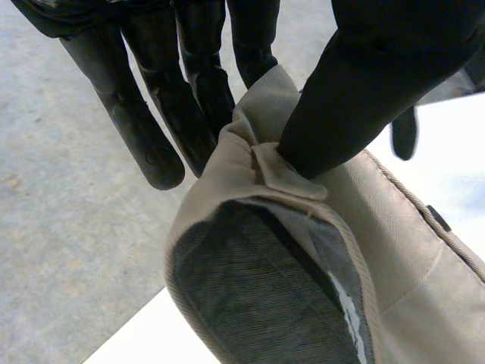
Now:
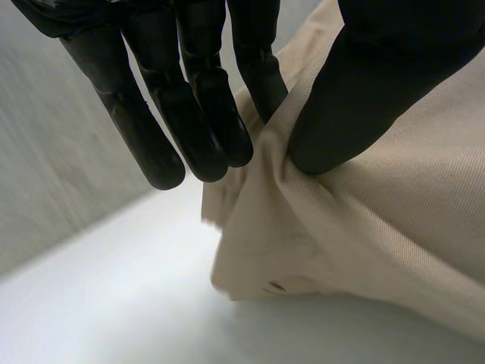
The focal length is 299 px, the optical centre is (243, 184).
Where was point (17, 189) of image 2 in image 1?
[170, 224]
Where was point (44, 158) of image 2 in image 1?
[181, 201]
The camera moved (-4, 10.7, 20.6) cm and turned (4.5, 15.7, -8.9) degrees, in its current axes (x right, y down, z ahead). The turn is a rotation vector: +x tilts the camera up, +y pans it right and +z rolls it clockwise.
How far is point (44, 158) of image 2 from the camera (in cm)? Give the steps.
Same point in image 1: (181, 201)
Lens distortion: small
With the camera's turn undone = (181, 201) rotated by (-4.5, -15.7, 8.9) degrees = (83, 210)
Parallax in y = 210 - 158 = 52 px
Pixels from centre = 210 - 184 = 26 px
Depth = (focal length · move down - pixels from centre · move ahead) / parallax = (299 · 10.7 - 26 · 20.6) / 52 = (3199.3 - 535.6) / 52 = 2663.7 / 52 = 51.2 cm
